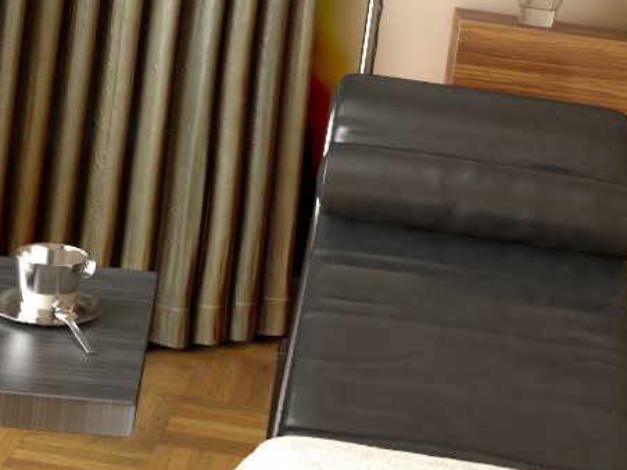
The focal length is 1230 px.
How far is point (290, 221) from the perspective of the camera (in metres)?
3.12

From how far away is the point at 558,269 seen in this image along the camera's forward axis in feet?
7.10

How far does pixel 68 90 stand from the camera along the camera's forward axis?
8.97 ft

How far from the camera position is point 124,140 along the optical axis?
111 inches

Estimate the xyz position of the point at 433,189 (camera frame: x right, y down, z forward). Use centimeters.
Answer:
(21, -8, 210)

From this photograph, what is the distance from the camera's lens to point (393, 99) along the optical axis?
2.29 meters

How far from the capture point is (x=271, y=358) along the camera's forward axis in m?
3.09

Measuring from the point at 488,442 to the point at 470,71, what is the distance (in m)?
1.14

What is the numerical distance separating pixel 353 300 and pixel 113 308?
48 cm

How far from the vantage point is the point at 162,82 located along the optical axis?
9.23 feet

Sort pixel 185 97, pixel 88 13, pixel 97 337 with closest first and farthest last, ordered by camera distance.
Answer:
pixel 97 337, pixel 88 13, pixel 185 97

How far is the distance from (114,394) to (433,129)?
980mm

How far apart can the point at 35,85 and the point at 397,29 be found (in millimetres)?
1031

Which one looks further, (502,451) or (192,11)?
(192,11)

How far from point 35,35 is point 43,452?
0.86m

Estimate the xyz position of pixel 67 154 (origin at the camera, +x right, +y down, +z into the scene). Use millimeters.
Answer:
(-554, -183, 2773)

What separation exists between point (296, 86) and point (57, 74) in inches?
23.9

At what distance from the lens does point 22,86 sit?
2.66 meters

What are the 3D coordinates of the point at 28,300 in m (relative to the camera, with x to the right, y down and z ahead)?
(-0.38, 0.08, 1.66)

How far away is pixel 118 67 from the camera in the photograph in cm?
277

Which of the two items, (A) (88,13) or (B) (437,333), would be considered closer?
(B) (437,333)

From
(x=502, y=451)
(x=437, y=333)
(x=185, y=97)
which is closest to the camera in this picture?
(x=502, y=451)
